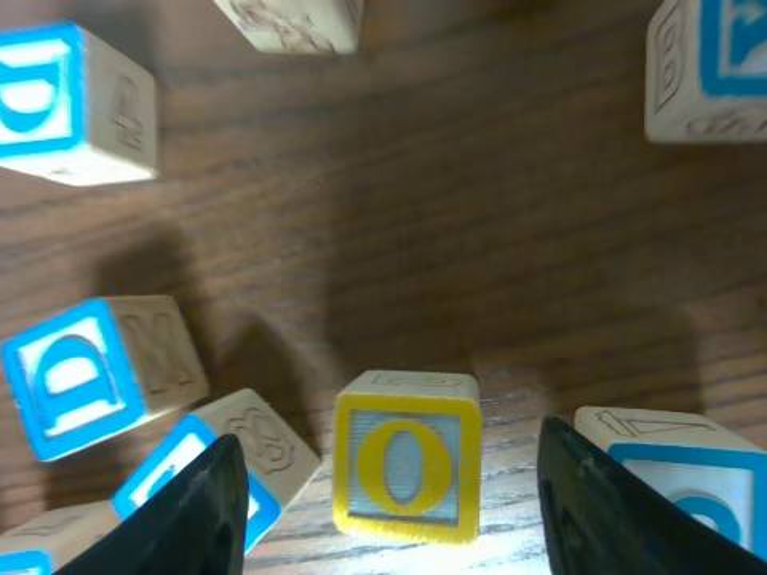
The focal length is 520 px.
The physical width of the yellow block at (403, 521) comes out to 2.9 centimeters.
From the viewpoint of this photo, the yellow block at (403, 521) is 10.4 centimeters away.
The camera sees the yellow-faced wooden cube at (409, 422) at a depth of 10.4 centimeters.
